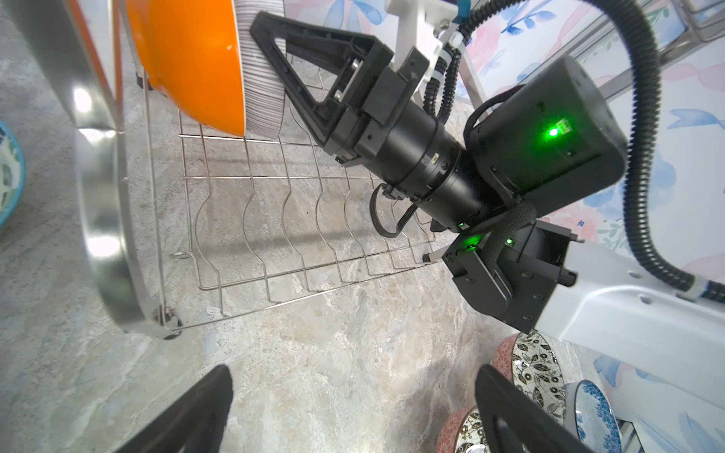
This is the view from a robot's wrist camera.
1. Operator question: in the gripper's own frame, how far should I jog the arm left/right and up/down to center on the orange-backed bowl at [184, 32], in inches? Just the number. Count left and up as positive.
+3.9, +4.7
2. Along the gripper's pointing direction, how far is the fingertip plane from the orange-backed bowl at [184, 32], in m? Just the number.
0.124
